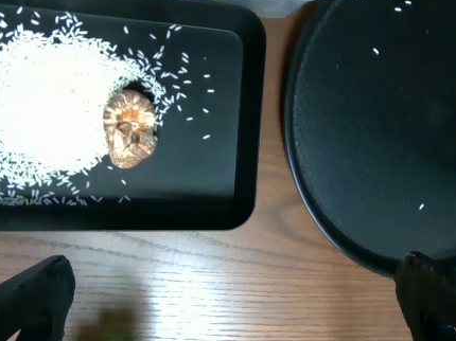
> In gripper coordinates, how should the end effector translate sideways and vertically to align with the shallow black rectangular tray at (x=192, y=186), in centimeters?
4.1 cm left, then 10.1 cm down
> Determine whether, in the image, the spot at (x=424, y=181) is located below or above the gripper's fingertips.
above
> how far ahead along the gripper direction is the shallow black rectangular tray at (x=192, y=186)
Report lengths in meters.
0.204 m
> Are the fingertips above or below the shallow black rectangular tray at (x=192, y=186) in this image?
below
